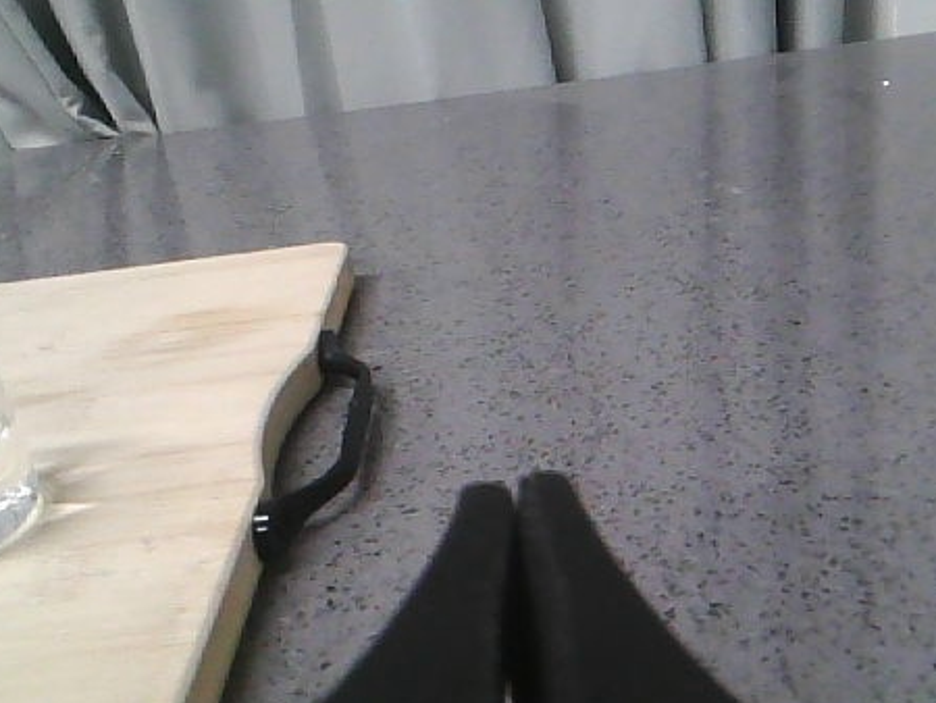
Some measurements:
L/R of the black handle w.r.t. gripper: left
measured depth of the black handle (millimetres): 266
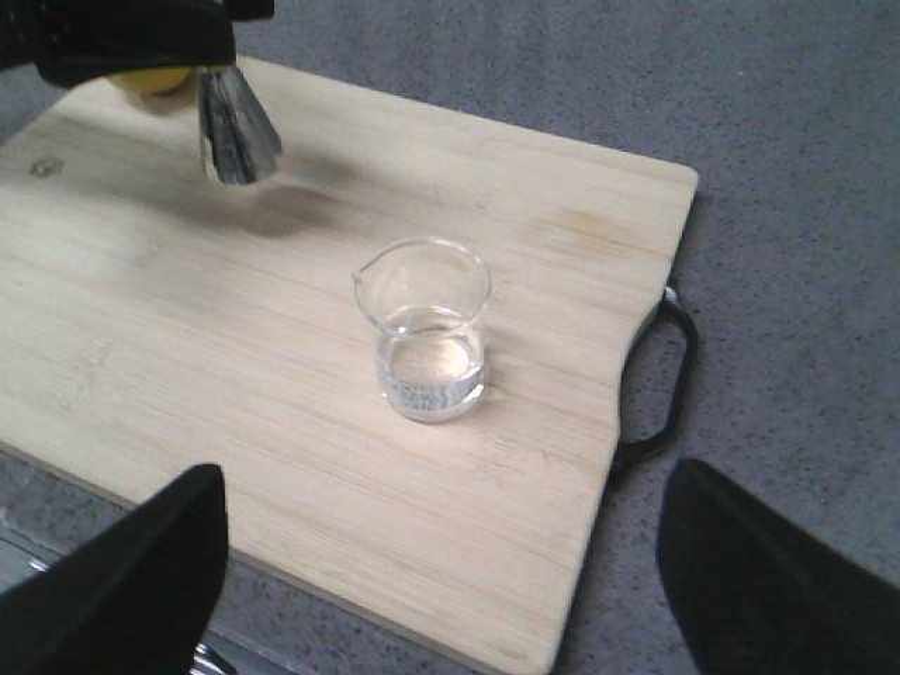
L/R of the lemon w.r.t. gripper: left
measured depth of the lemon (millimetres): 412
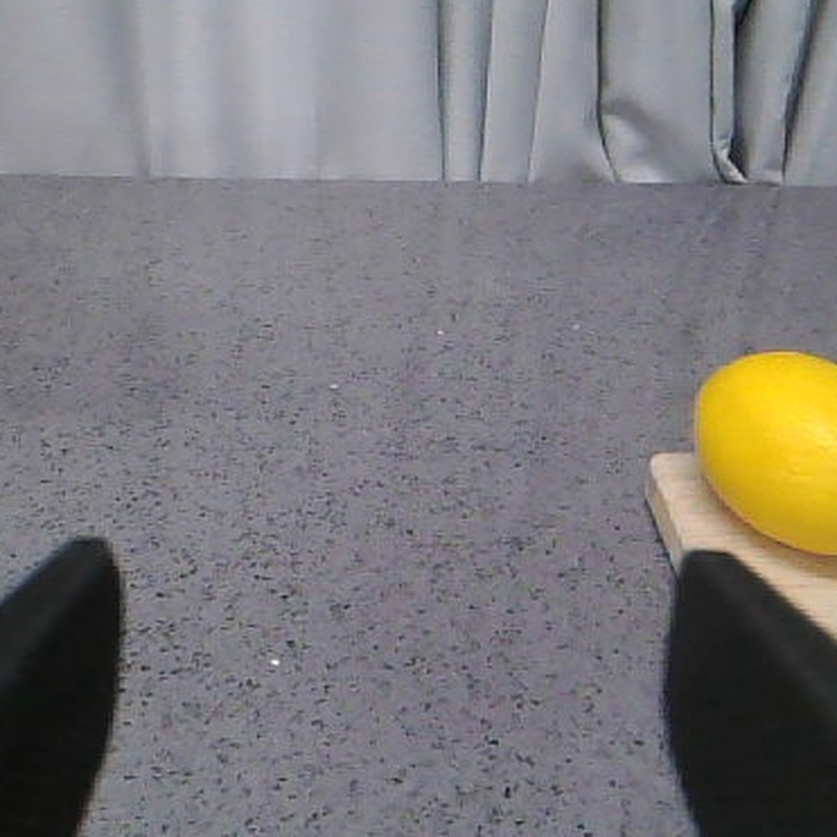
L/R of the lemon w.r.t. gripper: right
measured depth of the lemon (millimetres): 381
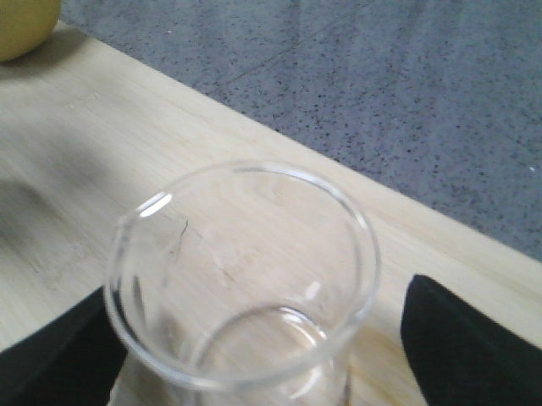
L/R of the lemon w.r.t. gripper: left
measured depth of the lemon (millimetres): 246
